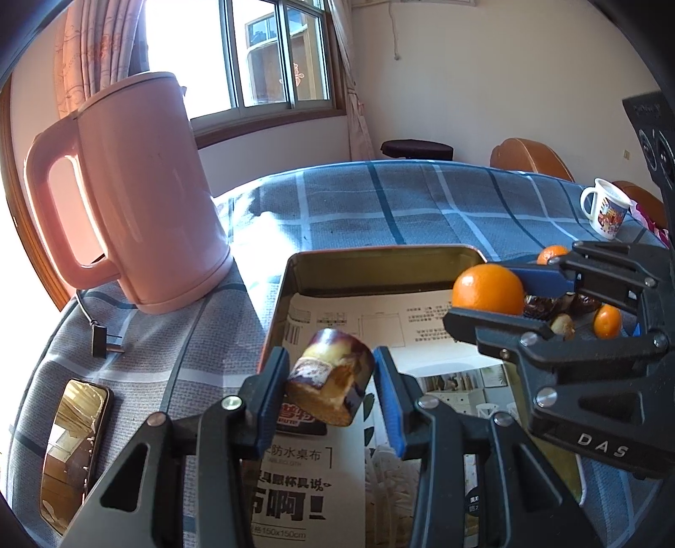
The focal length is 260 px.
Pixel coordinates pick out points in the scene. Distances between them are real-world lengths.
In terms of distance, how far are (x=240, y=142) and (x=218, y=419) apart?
1.333 metres

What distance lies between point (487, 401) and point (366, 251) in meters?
0.136

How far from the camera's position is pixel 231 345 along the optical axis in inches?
7.29

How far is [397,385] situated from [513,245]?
0.276 meters

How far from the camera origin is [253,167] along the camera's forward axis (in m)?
1.218

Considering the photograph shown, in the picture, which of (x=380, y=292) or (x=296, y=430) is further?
(x=380, y=292)

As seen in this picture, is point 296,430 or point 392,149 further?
point 392,149

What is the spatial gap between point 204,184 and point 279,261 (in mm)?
119

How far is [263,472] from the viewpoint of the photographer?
0.107 metres

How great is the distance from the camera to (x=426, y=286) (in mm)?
209

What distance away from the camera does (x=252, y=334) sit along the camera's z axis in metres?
0.195

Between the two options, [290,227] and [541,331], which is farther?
[290,227]

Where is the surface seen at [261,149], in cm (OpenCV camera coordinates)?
(-37.5, -75.9, 122.6)

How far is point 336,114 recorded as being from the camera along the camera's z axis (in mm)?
1823

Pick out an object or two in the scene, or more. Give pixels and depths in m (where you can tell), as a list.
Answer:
- pink kettle (131, 194): 0.163 m
- mug (603, 207)
- phone (72, 447)
- metal tray (380, 257): 0.192 m

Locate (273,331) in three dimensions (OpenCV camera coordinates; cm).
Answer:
(-3.2, 2.4, 14.0)

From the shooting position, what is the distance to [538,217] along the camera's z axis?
31.6cm

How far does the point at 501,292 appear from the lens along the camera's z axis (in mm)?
103
